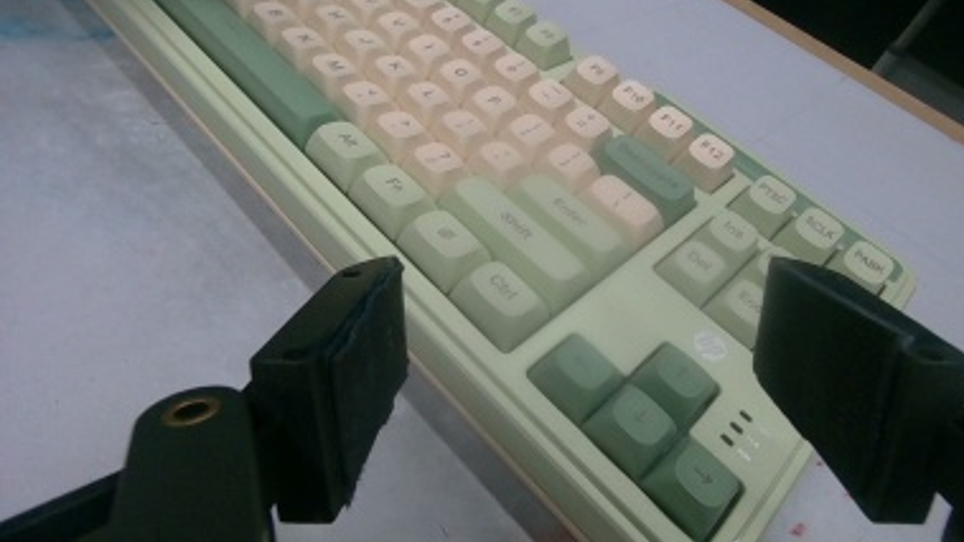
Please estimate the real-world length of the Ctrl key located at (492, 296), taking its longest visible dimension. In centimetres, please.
about 2.3cm

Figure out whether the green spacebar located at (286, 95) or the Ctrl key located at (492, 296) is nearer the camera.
the Ctrl key

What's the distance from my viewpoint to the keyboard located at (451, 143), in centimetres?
about 18.5cm

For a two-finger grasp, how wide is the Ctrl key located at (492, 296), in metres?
about 0.016m

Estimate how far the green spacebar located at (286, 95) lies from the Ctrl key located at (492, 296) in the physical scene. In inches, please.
about 3.9in

